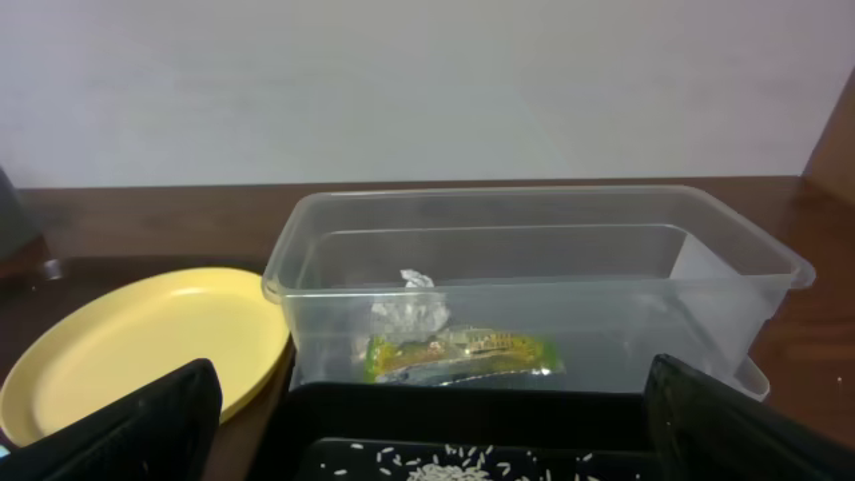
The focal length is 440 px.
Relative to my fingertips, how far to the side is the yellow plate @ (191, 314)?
That's 20.0 cm left.
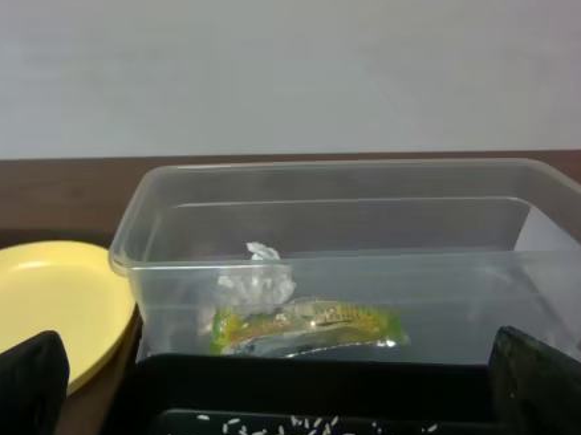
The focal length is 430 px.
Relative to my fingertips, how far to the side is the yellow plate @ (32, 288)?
That's 20.5 cm left.
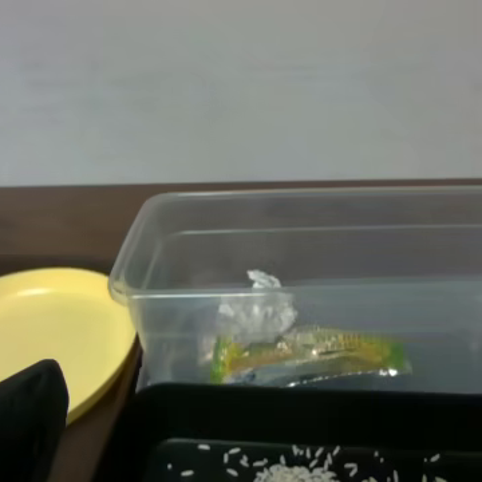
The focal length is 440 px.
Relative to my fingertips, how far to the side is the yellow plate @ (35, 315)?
That's 20.2 cm left.
